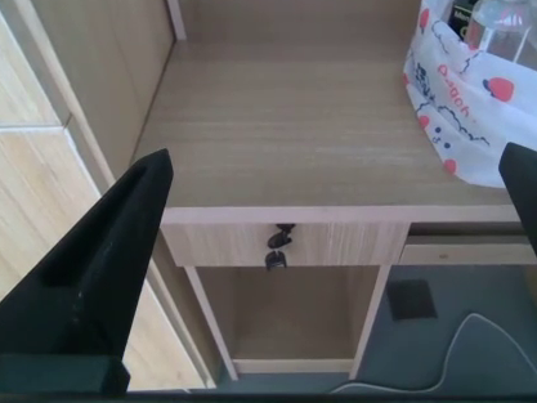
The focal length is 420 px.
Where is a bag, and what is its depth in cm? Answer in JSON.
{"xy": [488, 102], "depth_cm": 41.9}
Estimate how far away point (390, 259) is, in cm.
54.5
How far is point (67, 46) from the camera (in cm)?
34.4
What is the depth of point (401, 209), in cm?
44.5
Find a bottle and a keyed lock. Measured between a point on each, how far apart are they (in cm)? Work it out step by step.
Bottle: at (502, 21), depth ≈ 38.3 cm
Keyed lock: at (282, 240), depth ≈ 47.4 cm
Offset in the image plane ≈ 29.4 cm
Depth offset = 47.4 - 38.3 = 9.1 cm
Total distance = √(offset in the image plane² + depth offset²) = √(29.4² + 9.1²) = 30.8 cm
